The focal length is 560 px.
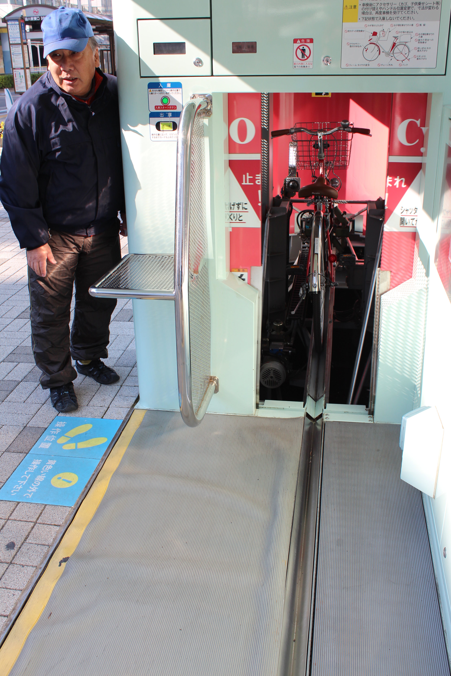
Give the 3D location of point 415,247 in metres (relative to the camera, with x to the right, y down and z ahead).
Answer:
(0.98, -0.47, 2.87)

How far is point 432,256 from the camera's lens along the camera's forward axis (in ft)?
8.75

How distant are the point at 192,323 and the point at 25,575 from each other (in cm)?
124

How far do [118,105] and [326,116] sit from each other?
3.26m

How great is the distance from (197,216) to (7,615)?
1.80 metres

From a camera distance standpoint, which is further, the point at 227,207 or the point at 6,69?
the point at 6,69

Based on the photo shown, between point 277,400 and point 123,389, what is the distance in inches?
38.5

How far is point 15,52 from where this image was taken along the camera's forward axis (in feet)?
27.2

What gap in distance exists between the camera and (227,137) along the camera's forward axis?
2.84 metres

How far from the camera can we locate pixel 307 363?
3678 mm

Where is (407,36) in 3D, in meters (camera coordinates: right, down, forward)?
(0.77, -1.27, 2.34)

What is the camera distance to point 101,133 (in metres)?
2.84

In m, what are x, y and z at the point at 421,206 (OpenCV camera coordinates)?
(0.97, -0.65, 2.75)

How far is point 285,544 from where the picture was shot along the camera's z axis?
7.68ft

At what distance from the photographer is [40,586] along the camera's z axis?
7.20 feet

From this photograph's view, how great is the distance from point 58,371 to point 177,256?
1572mm

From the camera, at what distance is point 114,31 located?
2578 mm

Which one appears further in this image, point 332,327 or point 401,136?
point 332,327

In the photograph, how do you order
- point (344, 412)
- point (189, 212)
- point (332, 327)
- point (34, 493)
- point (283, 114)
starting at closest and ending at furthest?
point (189, 212) < point (34, 493) < point (344, 412) < point (332, 327) < point (283, 114)

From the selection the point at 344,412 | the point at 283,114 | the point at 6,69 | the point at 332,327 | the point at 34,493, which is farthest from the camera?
the point at 6,69

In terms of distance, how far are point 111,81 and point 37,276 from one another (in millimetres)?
1111

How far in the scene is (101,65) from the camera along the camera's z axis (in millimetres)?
8000

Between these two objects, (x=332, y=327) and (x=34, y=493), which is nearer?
(x=34, y=493)
